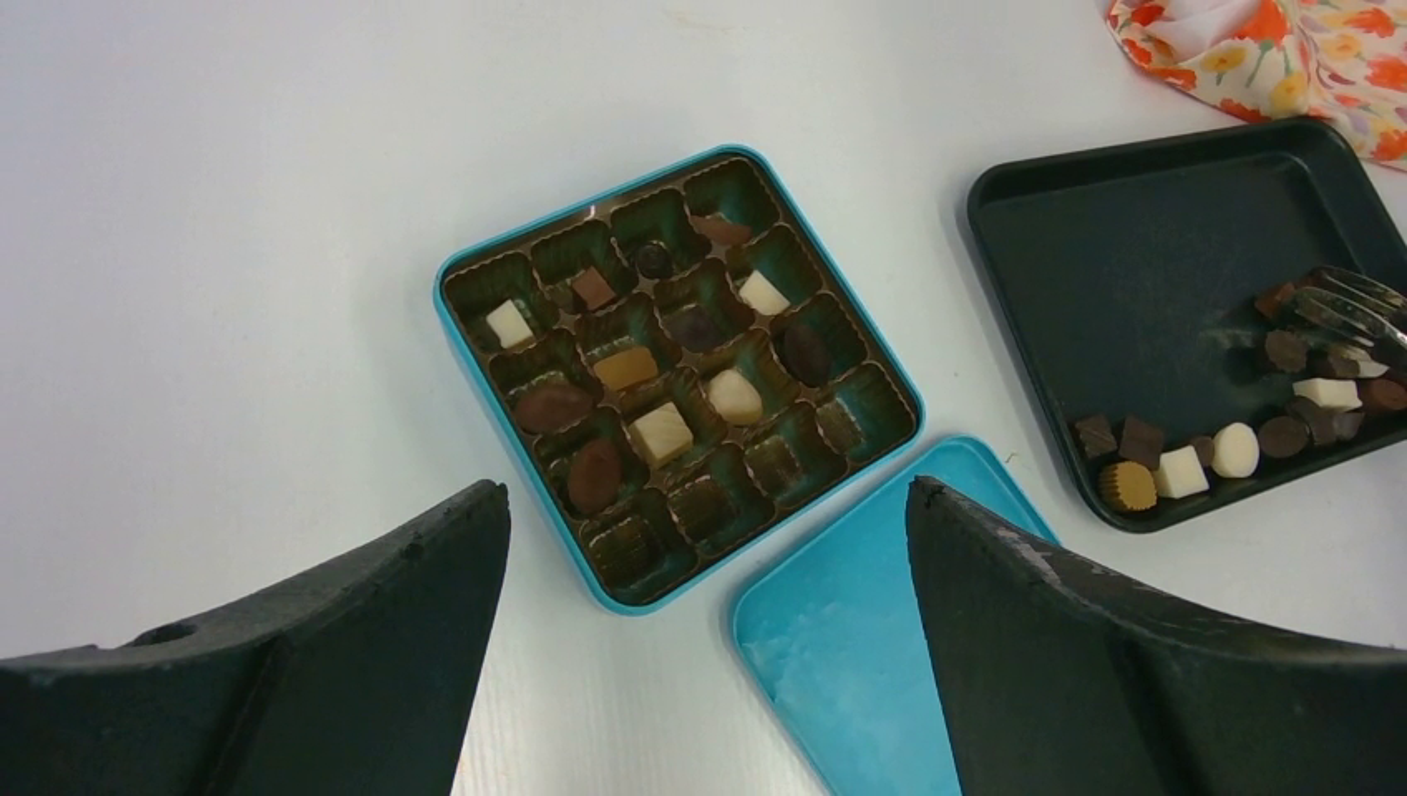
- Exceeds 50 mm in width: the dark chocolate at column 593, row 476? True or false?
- false
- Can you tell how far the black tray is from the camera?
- 489 mm
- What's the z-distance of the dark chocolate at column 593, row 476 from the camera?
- 338 mm
